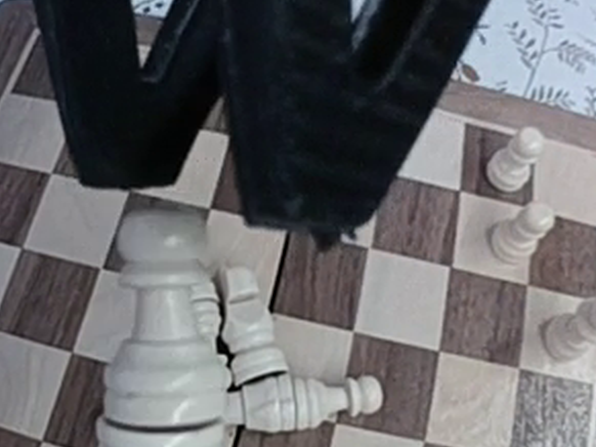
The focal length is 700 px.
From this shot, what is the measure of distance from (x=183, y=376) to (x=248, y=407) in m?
0.122

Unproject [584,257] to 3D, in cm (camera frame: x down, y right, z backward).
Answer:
(1.3, 10.9, -25.0)

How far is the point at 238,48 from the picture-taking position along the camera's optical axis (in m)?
0.062

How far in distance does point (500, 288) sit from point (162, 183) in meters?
0.170

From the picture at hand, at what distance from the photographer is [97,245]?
23.1 cm

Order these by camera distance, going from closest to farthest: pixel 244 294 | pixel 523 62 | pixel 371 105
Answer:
pixel 371 105
pixel 244 294
pixel 523 62

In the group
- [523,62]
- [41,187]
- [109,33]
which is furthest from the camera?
[523,62]

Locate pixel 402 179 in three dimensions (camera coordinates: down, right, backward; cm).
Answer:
(-1.6, 3.8, -25.4)

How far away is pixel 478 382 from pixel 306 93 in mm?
185

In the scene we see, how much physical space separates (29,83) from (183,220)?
20.2 cm

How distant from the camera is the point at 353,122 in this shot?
0.068 metres

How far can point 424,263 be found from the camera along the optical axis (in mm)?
241

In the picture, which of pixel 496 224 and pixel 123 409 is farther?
pixel 496 224

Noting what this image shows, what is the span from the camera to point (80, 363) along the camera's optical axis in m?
0.213

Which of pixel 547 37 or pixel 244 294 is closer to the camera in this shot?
pixel 244 294

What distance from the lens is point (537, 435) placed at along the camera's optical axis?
22.0cm

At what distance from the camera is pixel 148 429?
80 mm

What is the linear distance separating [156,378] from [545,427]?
0.181 metres

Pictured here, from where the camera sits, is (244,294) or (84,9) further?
(244,294)

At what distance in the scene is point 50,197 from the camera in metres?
0.236

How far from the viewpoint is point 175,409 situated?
0.264ft

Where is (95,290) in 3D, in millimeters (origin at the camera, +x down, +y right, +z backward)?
(22, -67, -224)

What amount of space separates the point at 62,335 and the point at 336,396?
0.090m
